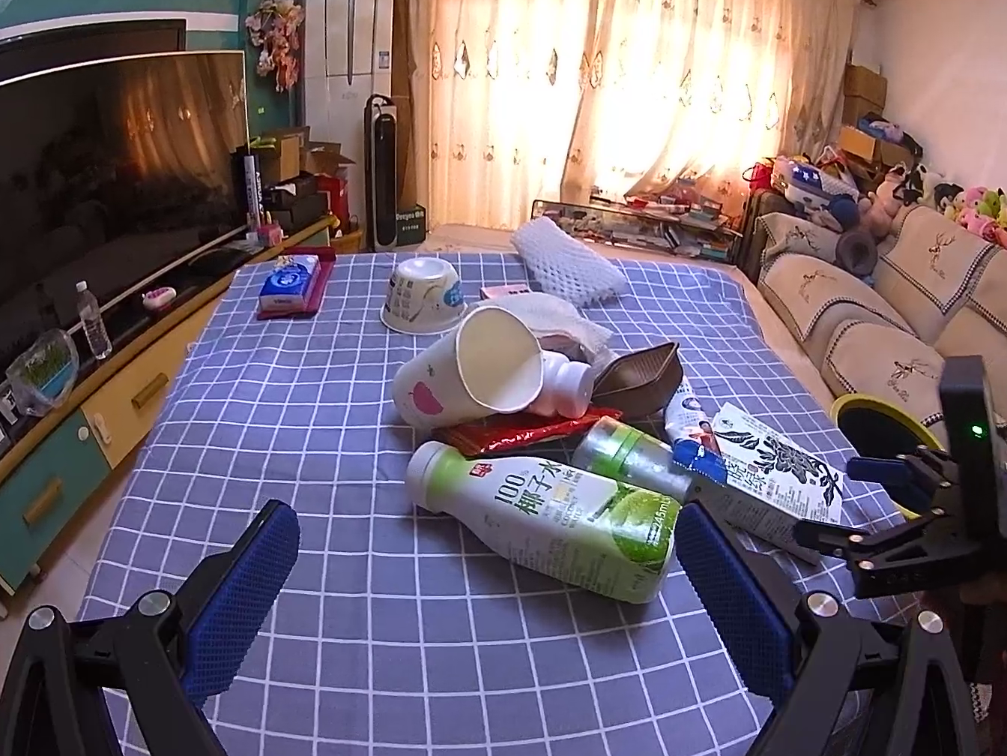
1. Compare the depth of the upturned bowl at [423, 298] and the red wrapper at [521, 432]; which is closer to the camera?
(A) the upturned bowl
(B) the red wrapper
(B)
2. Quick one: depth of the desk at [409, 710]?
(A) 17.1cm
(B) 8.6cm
(A)
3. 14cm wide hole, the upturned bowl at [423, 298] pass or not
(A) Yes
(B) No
(A)
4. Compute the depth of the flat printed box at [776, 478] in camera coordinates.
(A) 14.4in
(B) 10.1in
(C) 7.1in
(B)
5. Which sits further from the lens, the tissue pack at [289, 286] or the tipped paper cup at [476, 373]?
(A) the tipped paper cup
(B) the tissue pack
(B)
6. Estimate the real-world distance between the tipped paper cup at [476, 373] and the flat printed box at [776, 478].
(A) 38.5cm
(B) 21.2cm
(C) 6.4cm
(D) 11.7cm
(B)
